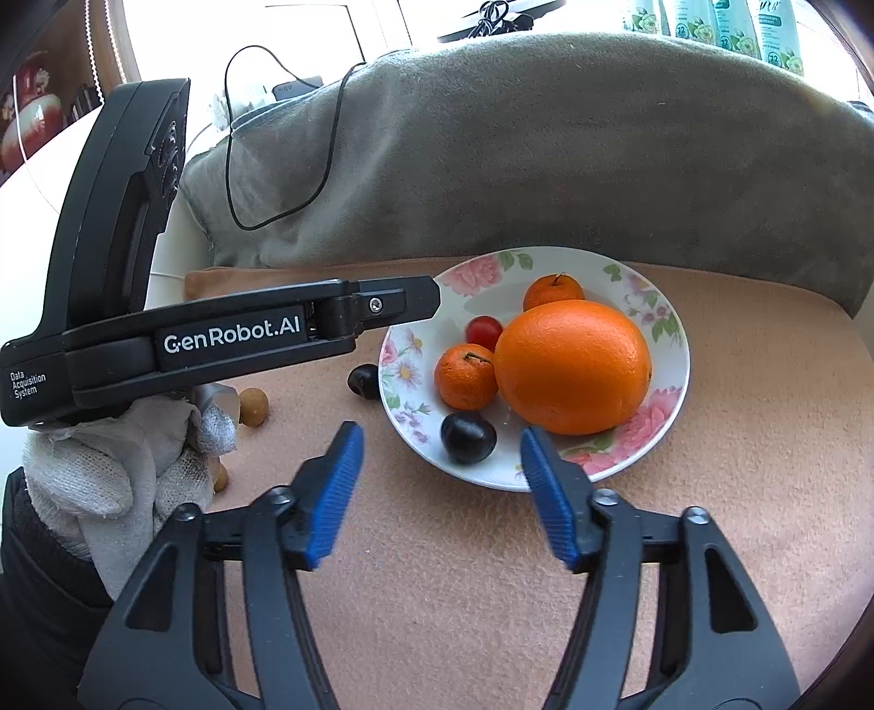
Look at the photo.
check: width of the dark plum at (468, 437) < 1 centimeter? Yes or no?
No.
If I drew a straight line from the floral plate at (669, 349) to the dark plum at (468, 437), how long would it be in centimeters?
12.0
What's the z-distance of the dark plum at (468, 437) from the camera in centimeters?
14.1
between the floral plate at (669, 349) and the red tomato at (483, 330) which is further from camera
red tomato
